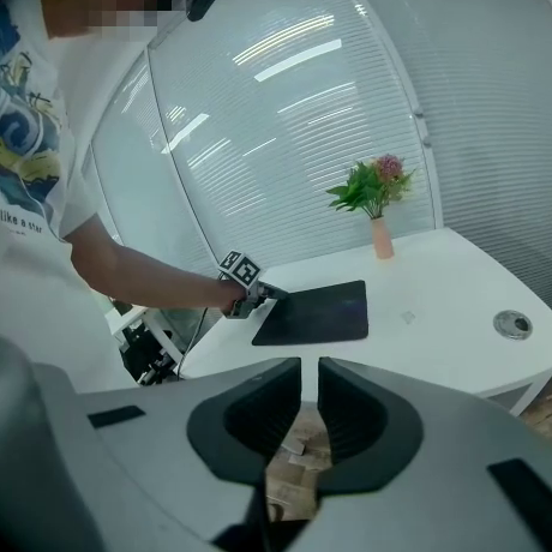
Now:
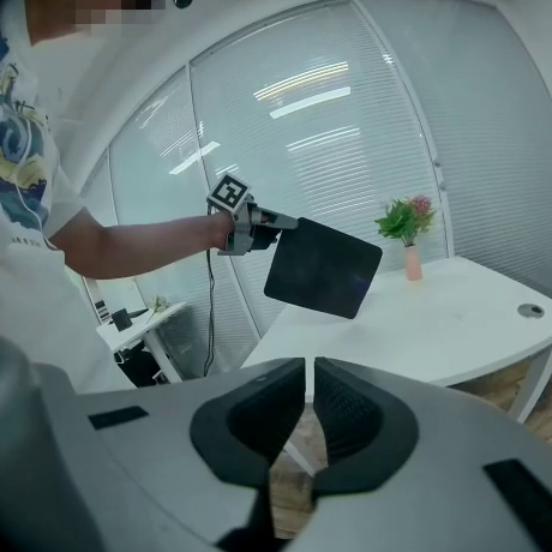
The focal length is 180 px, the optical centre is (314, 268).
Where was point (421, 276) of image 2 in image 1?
[393, 253]
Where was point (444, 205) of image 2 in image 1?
[429, 165]
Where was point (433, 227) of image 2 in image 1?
[411, 193]
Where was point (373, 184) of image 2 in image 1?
[340, 145]
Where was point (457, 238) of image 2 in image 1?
[447, 205]
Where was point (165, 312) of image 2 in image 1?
hidden
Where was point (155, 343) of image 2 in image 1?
[154, 323]
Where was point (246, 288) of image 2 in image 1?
hidden
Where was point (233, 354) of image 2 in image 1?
hidden
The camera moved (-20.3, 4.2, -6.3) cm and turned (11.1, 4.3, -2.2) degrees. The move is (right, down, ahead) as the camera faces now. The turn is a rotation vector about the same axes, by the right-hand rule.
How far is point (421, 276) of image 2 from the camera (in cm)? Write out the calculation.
Same point in image 1: (393, 253)
Lens distortion: too large to triangulate
Depth by eye ≈ 64.0 cm
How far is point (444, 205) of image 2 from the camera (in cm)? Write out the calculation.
Same point in image 1: (429, 165)
Lens distortion: too large to triangulate
Depth by eye ≈ 69.4 cm
